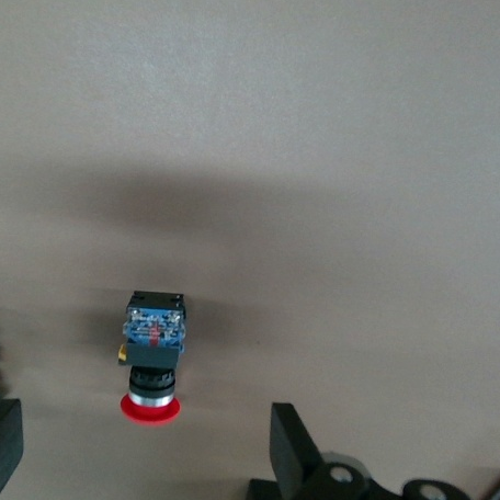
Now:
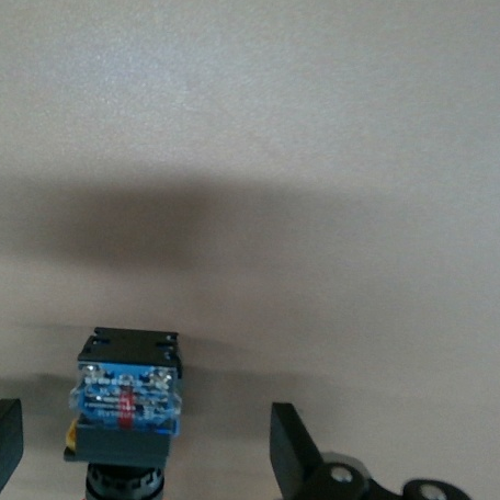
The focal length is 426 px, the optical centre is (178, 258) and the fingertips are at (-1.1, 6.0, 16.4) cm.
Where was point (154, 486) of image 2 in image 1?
[169, 380]
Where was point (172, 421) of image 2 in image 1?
[180, 342]
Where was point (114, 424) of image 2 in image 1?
[147, 343]
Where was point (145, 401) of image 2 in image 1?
[165, 329]
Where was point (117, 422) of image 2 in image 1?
[149, 342]
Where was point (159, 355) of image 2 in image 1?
[173, 305]
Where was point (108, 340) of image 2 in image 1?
[143, 297]
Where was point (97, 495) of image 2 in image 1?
[136, 384]
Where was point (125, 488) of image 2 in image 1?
[153, 380]
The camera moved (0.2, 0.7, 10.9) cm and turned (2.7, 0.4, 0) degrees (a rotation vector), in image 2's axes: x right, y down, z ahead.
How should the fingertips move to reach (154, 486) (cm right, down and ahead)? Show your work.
In image 1: (169, 380)
Lens distortion: small
With the camera's turn undone = (169, 380) rotated by (-2.7, -0.4, 0) degrees = (166, 402)
Disparity in y = 402 - 486 = -84 px
Pixels from centre = 402 - 258 = 144 px
Depth = (focal length × move down - pixels from centre × move ahead) / disparity = (426 × 0.7 - 144 × 10.9) / (-84) = (298.2 - 1569.6) / (-84) = -1271.4 / (-84) = 15.1 cm
Right of the camera = (x - centre x) × depth / focal length = (154 - 178) × 15.1 / 426 = -0.9 cm
Down from the camera = (y - centre y) × depth / focal length = (486 - 258) × 15.1 / 426 = 8.1 cm
From the fingertips = (right, down, depth) - fingertips = (-0.9, 8.1, 15.1) - (-1.1, 6.0, 16.4) = (0.2, 2.1, -1.3) cm
If I closed now, would that point be between the fingertips? no
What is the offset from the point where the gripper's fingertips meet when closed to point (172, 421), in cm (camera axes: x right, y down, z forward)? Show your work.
In image 1: (180, 342)
Lens distortion: small
With the camera's turn undone = (180, 342) rotated by (-2.7, -0.4, 0) degrees = (177, 363)
Disparity in y = 363 - 421 = -58 px
Pixels from centre = 363 - 258 = 105 px
Depth = (focal length × move down - pixels from centre × move ahead) / disparity = (426 × 0.7 - 105 × 10.9) / (-58) = (298.2 - 1144.5) / (-58) = -846.3 / (-58) = 14.6 cm
Right of the camera = (x - centre x) × depth / focal length = (172 - 178) × 14.6 / 426 = -0.2 cm
Down from the camera = (y - centre y) × depth / focal length = (421 - 258) × 14.6 / 426 = 5.6 cm
From the fingertips = (right, down, depth) - fingertips = (-0.2, 5.6, 14.6) - (-1.1, 6.0, 16.4) = (0.9, -0.4, -1.8) cm
If I closed now, would that point be between the fingertips? yes
